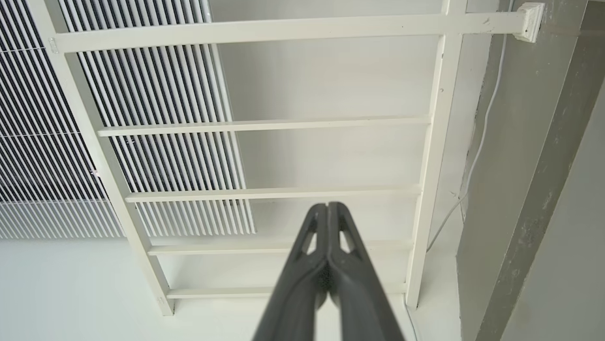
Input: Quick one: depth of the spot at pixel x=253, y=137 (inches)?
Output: In camera coordinates, the spot at pixel x=253, y=137 has a depth of 41.5 in.
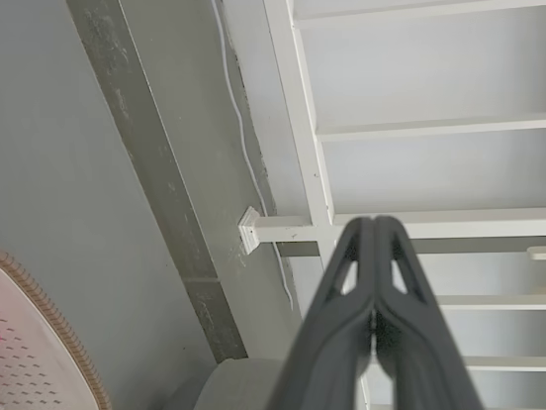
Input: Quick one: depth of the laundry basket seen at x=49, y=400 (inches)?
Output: In camera coordinates, the laundry basket seen at x=49, y=400 has a depth of 19.8 in.
